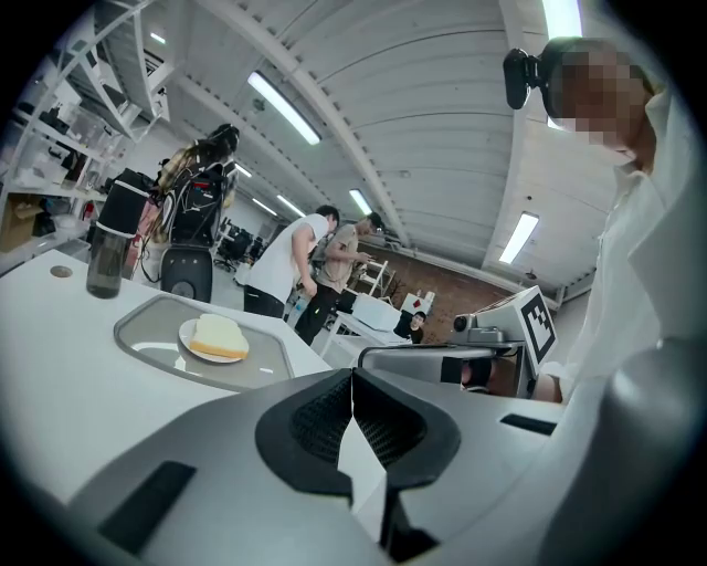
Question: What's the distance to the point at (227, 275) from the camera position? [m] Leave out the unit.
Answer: 3.29

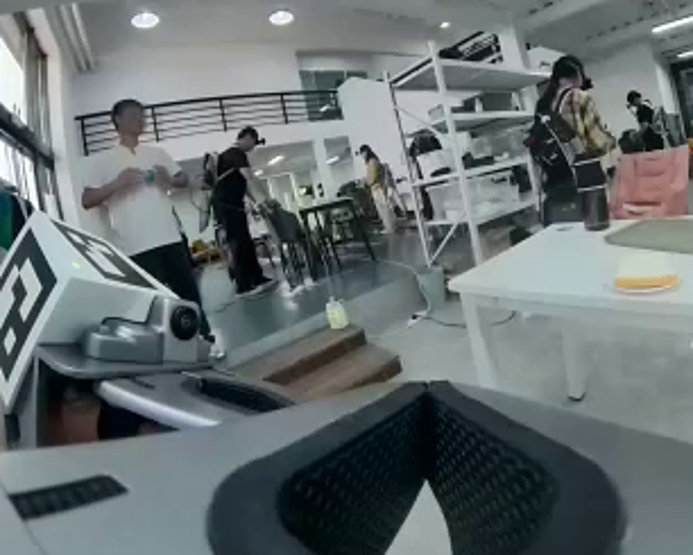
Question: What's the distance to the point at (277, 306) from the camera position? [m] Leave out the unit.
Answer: 3.06

